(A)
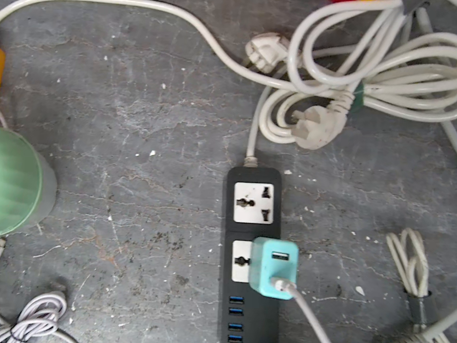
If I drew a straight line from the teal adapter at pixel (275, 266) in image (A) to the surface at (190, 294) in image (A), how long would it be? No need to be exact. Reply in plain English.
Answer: 0.10 meters
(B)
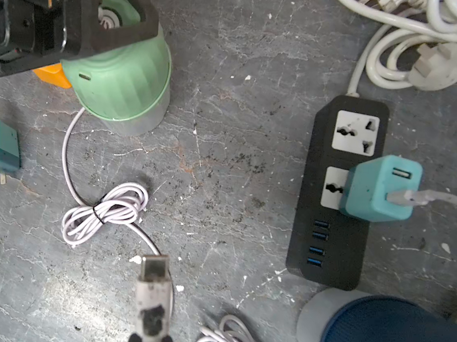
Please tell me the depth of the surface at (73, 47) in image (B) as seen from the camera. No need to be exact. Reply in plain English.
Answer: Maybe 0.11 meters.
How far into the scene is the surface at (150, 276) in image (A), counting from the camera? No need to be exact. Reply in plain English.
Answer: Its depth is about 0.29 meters.
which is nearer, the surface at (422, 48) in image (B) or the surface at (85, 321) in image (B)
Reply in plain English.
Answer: The surface at (85, 321) in image (B), I think.
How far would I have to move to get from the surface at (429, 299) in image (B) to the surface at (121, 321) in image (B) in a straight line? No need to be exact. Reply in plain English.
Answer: Looks like 0.28 meters.
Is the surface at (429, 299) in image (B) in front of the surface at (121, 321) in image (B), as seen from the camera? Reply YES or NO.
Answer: NO
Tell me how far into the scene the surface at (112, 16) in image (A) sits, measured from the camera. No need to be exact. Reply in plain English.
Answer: Estimated at 0.34 meters.
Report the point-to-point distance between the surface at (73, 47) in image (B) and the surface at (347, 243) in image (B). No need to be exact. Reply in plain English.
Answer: It comes to 0.25 meters.
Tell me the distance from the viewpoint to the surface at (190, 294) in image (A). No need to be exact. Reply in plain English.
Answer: Somewhere near 0.30 meters.
